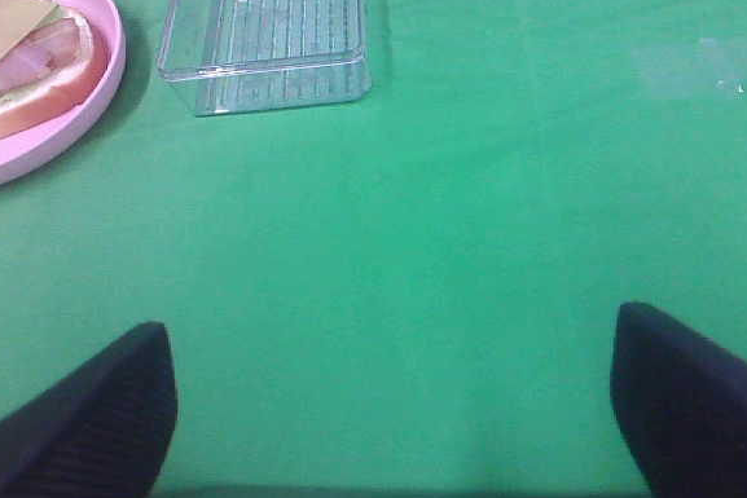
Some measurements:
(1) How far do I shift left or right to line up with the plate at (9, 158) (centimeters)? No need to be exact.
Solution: left by 22
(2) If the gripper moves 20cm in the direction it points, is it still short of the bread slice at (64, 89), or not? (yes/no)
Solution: yes
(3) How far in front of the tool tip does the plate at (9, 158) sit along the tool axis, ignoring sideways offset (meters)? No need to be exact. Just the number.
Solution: 0.28
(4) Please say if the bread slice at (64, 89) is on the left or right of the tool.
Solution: left
